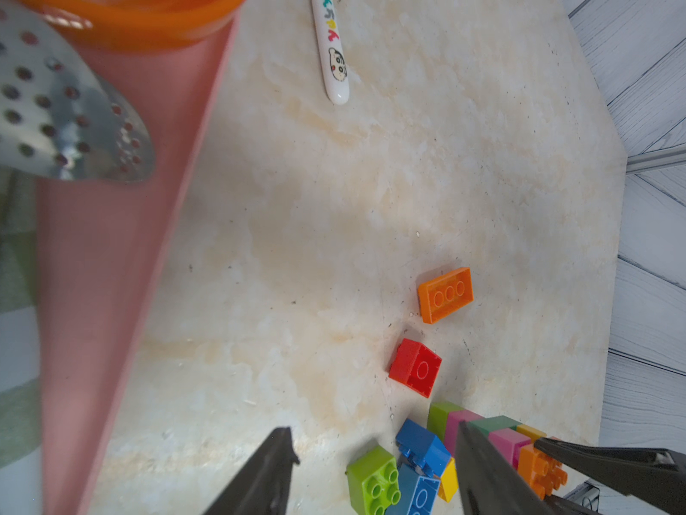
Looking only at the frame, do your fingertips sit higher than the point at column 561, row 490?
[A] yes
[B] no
A
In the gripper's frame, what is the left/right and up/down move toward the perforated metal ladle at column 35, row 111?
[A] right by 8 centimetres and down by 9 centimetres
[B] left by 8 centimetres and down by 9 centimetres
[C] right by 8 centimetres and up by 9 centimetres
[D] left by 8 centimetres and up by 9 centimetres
D
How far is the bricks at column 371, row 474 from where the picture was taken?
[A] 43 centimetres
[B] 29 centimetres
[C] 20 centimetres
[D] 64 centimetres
C
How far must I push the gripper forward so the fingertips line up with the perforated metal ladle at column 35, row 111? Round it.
2 centimetres
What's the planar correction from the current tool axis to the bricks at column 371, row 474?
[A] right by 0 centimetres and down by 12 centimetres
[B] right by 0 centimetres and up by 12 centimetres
A
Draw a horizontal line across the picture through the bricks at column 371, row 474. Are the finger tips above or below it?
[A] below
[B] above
B
